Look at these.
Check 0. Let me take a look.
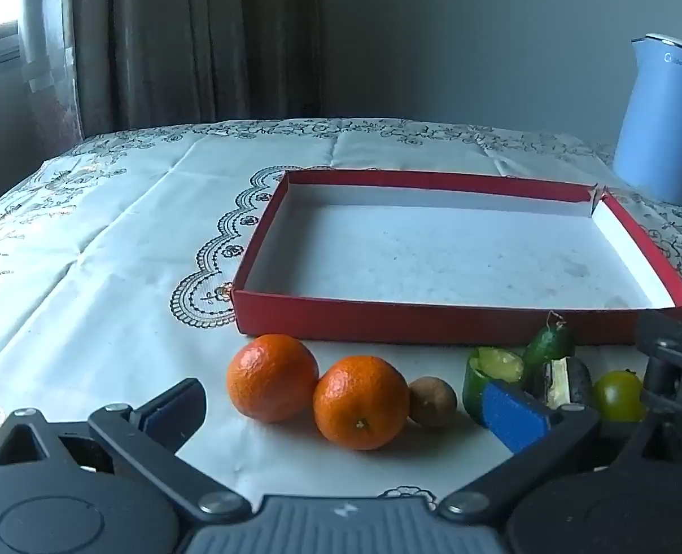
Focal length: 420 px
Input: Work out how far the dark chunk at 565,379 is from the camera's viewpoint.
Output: 0.178 metres
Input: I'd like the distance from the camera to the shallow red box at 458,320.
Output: 0.225 metres
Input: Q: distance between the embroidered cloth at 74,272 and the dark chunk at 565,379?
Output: 0.361 metres
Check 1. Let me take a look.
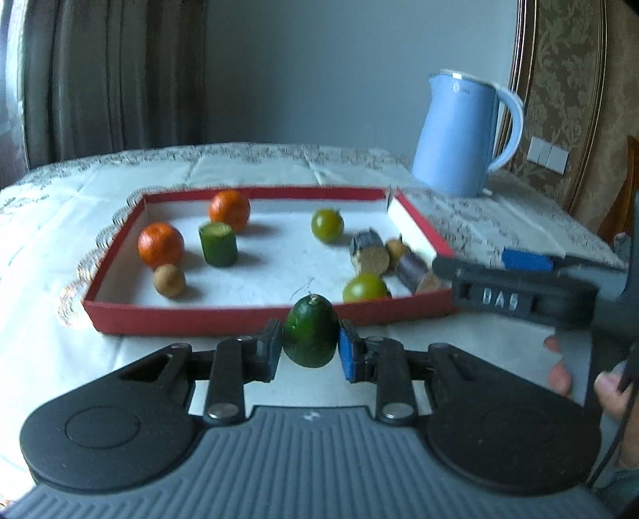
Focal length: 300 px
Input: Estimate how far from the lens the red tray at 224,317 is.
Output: 0.186 metres
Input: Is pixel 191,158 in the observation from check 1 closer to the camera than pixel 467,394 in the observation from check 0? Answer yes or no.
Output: No
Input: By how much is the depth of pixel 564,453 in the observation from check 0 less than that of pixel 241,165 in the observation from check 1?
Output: 0.422 metres
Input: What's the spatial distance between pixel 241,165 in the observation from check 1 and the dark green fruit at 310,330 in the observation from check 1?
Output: 0.427 metres
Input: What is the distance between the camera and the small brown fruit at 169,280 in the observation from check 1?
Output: 0.213 metres
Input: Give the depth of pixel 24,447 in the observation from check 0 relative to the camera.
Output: 0.074 metres
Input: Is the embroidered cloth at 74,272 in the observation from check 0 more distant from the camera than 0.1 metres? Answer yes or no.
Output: Yes
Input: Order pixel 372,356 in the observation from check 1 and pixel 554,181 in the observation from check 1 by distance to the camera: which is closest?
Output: Pixel 372,356 in the observation from check 1
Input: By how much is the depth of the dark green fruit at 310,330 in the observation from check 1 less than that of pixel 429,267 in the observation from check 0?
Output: 0.175 metres
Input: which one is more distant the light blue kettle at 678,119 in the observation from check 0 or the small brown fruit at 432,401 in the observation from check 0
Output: The light blue kettle
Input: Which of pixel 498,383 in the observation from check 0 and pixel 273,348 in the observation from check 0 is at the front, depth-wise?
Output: Pixel 498,383 in the observation from check 0
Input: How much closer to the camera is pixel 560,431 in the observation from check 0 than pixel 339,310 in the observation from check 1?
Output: 0.119 metres
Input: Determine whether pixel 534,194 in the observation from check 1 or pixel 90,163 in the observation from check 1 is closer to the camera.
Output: Pixel 90,163 in the observation from check 1
